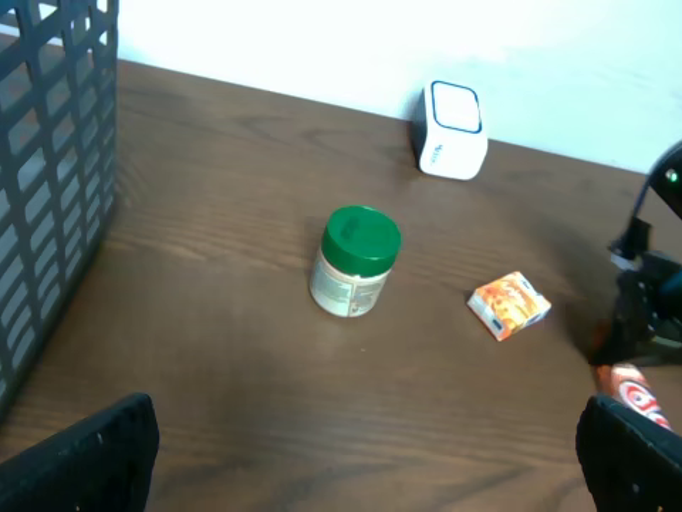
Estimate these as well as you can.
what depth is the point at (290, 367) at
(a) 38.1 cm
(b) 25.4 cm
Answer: (a) 38.1 cm
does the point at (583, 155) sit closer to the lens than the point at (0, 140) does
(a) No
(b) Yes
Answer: (a) No
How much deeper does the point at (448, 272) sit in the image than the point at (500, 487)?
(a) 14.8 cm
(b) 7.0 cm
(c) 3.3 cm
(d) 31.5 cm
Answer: (a) 14.8 cm
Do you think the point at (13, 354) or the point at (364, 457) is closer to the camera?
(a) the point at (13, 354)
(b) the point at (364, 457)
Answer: (a) the point at (13, 354)
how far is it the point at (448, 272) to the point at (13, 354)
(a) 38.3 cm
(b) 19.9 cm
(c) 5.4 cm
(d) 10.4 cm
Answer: (a) 38.3 cm
